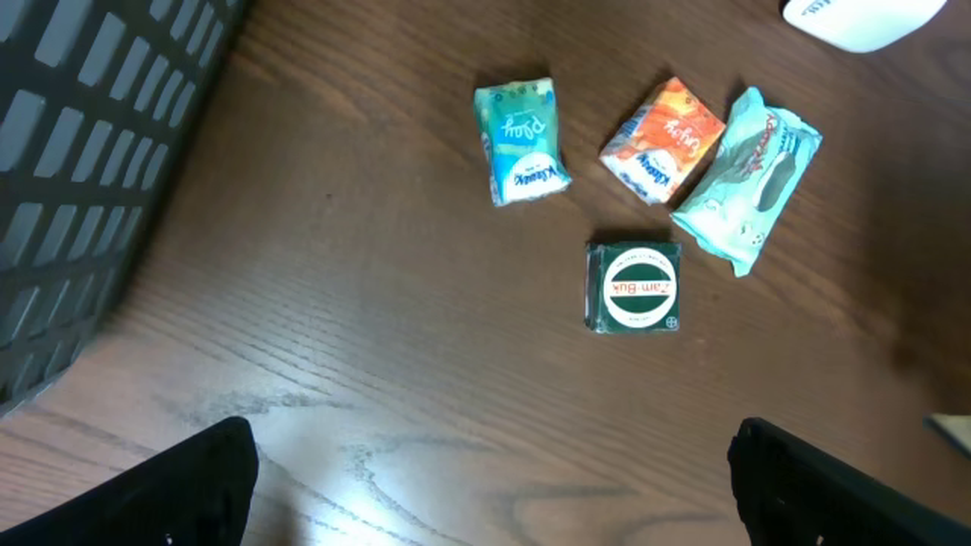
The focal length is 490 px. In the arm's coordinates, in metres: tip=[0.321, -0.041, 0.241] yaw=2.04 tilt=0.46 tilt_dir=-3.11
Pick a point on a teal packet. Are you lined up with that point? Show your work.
Teal packet: pixel (730, 211)
Going straight down, the gripper lands at: (412, 307)
Error right in the image ≈ 0.215 m
Error up in the image ≈ 0.068 m
Image right, in the arm's axes = (cos(yaw), sin(yaw)) = (cos(2.04), sin(2.04)) = (-0.452, 0.892)
Image up, in the arm's axes = (-sin(yaw), cos(yaw)) = (-0.892, -0.452)
Move = error right × image right + error up × image up = 0.215 × (-0.452, 0.892) + 0.068 × (-0.892, -0.452) = (-0.158, 0.161) m
New position = tip + move = (0.321, -0.041) + (-0.158, 0.161) = (0.163, 0.120) m
Length of the move = √((-0.158)² + 0.161²) = 0.226 m
Lined up (within 0.02 m)? 0.226 ≥ 0.02, so no
